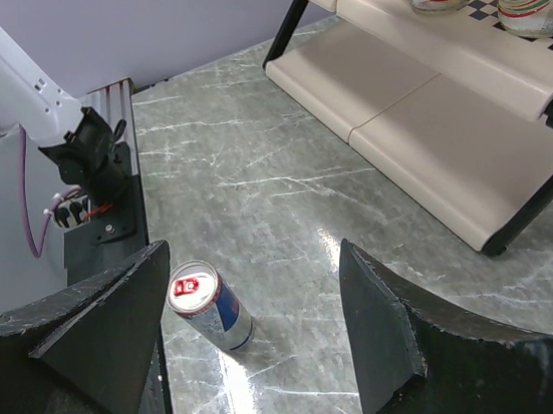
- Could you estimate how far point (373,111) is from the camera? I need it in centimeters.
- 58.0 cm
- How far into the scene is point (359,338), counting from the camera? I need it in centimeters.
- 11.4 cm
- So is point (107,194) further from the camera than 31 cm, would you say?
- Yes
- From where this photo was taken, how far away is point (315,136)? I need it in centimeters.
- 61.0 cm
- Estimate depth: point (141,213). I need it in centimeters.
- 59.0 cm
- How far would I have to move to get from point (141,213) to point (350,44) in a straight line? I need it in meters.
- 0.450 m
